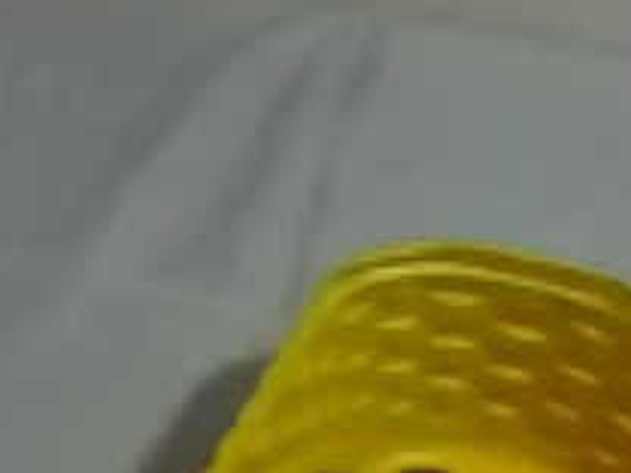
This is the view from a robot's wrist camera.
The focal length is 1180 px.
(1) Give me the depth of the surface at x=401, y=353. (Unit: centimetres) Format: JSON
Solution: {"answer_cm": 44.0}
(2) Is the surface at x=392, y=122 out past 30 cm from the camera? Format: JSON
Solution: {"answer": true}
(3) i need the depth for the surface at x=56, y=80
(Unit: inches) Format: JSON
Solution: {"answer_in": 24.8}
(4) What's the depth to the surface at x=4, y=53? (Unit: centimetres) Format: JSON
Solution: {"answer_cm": 64.6}
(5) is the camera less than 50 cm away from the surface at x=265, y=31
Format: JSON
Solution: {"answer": false}
